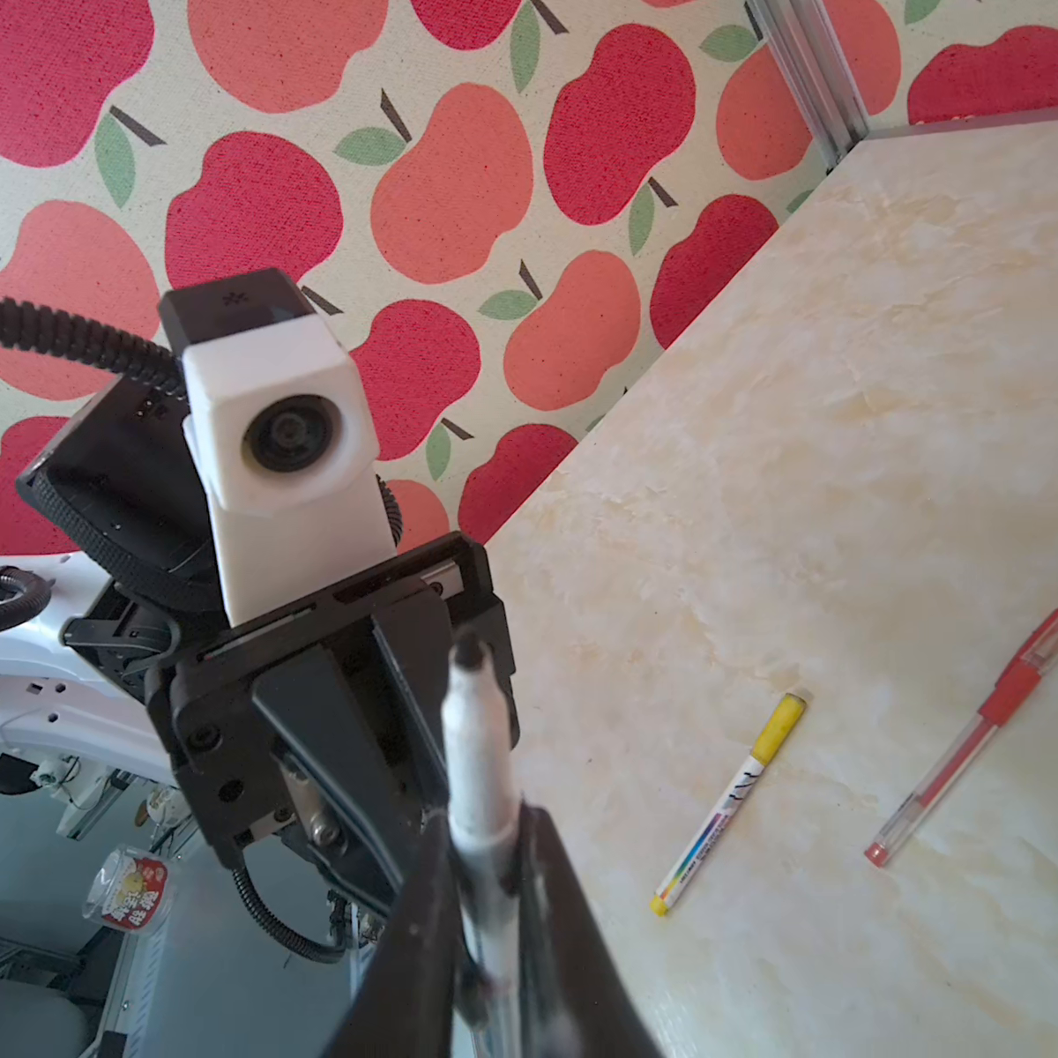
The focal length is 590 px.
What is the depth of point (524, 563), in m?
0.630
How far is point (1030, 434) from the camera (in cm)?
34.6
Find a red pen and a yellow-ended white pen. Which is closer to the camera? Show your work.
Red pen: pixel (1054, 633), depth ≈ 28.2 cm
Yellow-ended white pen: pixel (790, 707), depth ≈ 34.5 cm
Compare the depths: 28.2 < 34.5
Answer: red pen
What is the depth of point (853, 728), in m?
0.324
